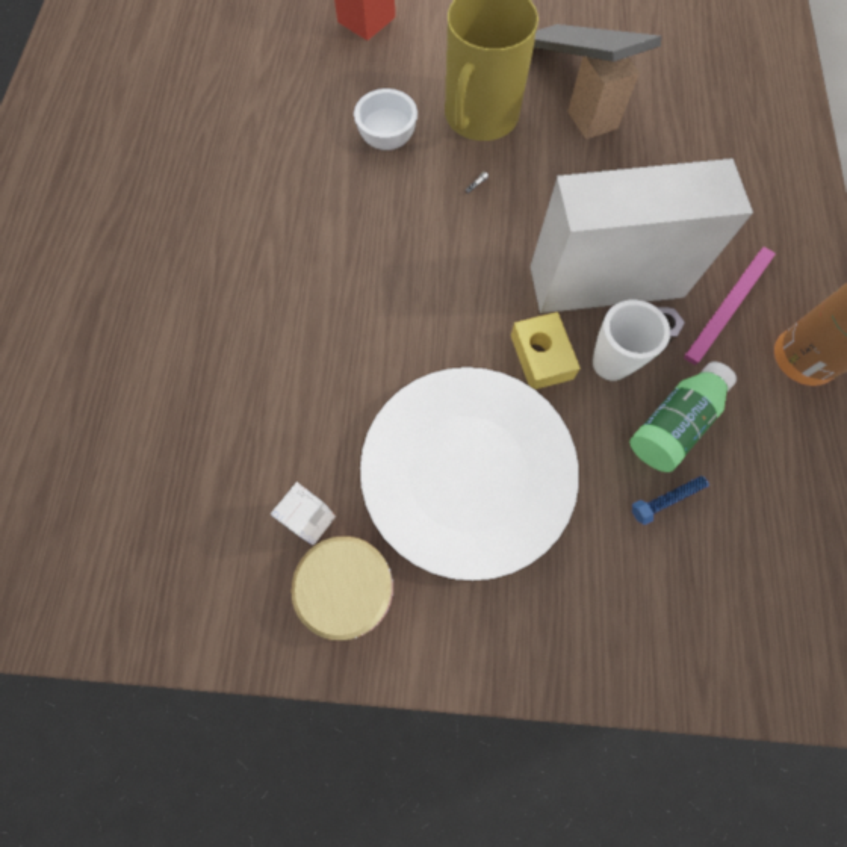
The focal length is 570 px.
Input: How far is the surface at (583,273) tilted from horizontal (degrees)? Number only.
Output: 90
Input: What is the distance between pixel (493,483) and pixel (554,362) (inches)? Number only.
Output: 5.2
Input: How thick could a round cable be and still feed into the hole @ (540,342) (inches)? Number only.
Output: 0.9
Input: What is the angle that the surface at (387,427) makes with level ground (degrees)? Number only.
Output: 28
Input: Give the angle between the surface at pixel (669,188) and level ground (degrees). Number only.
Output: 0
